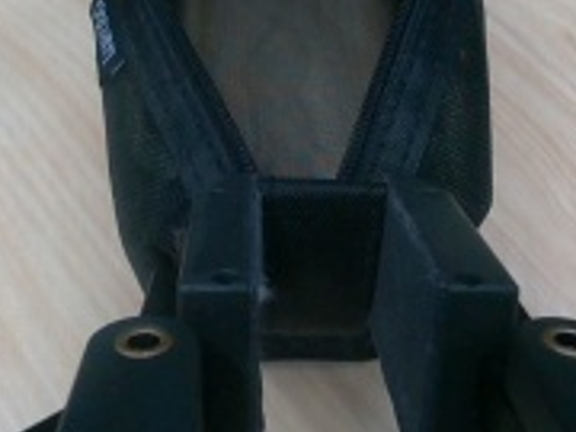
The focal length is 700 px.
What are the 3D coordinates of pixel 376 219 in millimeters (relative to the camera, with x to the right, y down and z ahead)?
(12, 0, 98)

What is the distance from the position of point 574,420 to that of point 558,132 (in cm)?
16.6

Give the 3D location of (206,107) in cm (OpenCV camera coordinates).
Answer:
(-1.4, -1.8, 11.4)

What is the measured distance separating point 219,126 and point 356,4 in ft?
0.481

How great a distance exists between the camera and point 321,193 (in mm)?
96

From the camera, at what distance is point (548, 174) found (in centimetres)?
20.4

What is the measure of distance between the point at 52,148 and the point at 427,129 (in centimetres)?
12.8

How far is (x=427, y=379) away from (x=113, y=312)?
114mm

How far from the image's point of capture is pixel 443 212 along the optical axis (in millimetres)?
92

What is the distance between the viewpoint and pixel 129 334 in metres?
0.073

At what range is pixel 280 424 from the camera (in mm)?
161

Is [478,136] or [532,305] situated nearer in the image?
[478,136]

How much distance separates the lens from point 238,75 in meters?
0.224

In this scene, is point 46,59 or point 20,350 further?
point 46,59

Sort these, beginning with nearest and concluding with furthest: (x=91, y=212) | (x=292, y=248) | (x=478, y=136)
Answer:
(x=292, y=248) < (x=478, y=136) < (x=91, y=212)

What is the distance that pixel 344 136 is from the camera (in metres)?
0.213

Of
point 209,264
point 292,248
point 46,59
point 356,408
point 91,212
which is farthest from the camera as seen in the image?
point 46,59

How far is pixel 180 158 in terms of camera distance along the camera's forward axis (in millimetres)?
113

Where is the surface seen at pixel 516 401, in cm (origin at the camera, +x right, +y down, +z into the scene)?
(2.3, 1.9, 7.3)

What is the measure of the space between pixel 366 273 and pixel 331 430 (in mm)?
71

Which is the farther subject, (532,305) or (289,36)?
(289,36)

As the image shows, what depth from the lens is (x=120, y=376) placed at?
0.066 metres
